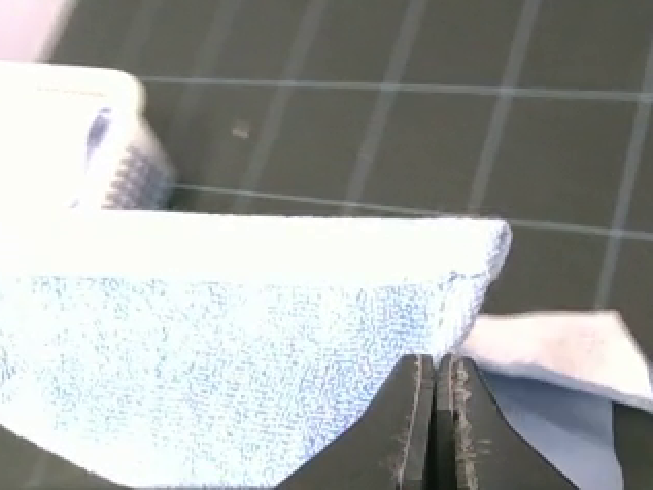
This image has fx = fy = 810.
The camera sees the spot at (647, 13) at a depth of 58.2 cm.
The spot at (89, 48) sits 88.6 cm from the camera.
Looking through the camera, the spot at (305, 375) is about 18.1 cm away.
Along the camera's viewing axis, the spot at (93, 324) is 19.8 cm out.
